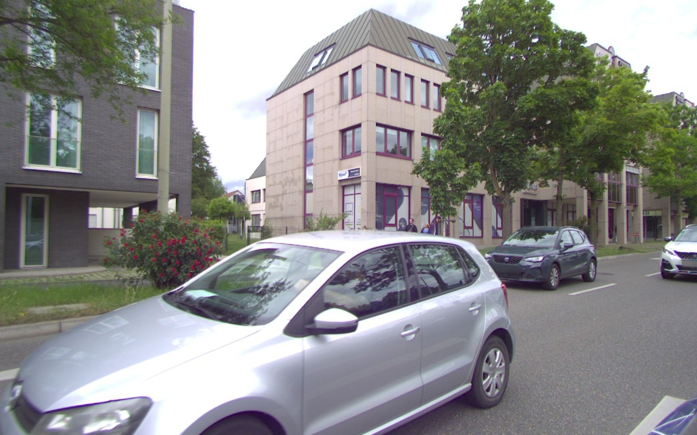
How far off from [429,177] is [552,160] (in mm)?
14229

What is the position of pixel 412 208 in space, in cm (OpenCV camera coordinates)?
(385, -50, 2600)

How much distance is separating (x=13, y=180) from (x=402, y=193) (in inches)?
741

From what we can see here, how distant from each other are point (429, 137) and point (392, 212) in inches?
220

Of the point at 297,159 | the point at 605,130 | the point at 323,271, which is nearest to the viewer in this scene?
the point at 323,271

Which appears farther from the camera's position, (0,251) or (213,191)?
(213,191)

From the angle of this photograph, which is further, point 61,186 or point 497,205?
point 497,205

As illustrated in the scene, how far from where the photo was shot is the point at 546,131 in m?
19.8

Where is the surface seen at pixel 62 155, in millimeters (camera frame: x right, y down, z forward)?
(-10263, -2163, 14711)

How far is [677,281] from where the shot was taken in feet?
39.8

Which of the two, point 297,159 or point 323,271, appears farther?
point 297,159

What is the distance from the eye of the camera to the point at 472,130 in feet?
60.8

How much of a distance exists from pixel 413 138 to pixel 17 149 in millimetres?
19613

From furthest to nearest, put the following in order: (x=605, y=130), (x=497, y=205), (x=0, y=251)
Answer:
(x=497, y=205) → (x=605, y=130) → (x=0, y=251)

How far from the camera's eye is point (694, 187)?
32.4 m

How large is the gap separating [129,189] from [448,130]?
1206 centimetres

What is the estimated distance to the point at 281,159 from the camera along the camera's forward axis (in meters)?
31.3

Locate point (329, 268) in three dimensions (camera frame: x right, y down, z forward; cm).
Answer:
(-19, 49, 417)

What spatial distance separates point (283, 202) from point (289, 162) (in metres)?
2.85

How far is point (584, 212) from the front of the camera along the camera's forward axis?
32.9 m

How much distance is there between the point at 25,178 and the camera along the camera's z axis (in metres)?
13.8

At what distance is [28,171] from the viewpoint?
45.5 ft

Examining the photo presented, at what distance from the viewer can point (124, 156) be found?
51.8 ft
